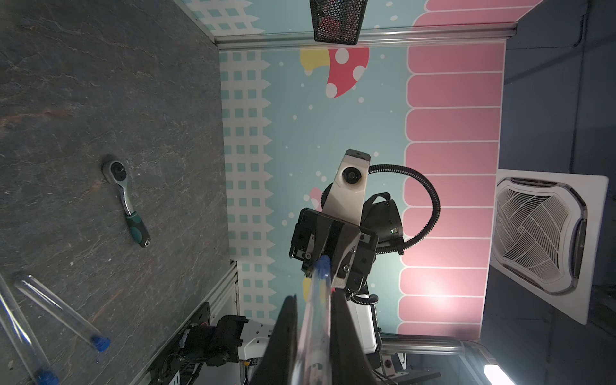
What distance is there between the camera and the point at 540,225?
67.70 inches

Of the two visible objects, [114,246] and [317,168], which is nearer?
[114,246]

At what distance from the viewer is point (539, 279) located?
66.96 inches

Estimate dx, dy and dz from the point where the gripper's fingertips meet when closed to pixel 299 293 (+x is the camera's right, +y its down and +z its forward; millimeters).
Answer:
(-42, 333, 729)

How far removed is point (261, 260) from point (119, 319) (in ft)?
1.598

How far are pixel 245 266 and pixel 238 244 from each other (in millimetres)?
85

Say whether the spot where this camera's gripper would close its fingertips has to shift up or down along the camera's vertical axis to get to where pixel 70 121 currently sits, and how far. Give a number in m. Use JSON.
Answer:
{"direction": "up", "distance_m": 0.133}

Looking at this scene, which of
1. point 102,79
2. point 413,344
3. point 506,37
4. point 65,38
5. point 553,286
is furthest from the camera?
point 553,286

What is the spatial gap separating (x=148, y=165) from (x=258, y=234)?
18.18 inches

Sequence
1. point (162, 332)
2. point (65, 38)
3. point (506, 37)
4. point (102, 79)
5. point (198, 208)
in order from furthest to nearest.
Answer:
point (506, 37) → point (198, 208) → point (162, 332) → point (102, 79) → point (65, 38)

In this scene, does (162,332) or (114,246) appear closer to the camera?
(114,246)

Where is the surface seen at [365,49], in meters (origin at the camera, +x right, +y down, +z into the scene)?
(0.183, -0.429, 0.718)

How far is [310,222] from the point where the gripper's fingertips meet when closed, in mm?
185

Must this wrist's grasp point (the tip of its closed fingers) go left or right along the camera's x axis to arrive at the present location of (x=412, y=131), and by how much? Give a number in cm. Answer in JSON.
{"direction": "right", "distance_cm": 34.7}

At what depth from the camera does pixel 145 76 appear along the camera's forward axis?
0.412m

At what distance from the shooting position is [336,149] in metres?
0.757

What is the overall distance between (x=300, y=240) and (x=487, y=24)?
86.5cm

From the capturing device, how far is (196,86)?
0.577 meters

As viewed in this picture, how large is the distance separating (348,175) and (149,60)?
0.450m

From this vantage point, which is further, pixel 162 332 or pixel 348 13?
pixel 162 332

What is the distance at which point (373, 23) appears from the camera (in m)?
0.659

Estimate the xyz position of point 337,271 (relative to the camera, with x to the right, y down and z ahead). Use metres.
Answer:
(0.026, 0.079, 0.215)

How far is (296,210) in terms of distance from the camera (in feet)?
2.589

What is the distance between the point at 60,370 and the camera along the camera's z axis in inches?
10.93

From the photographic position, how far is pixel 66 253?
0.933 feet

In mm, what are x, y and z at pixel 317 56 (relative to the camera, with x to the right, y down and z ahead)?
(23, -414, 729)

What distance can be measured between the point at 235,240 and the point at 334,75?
666 mm
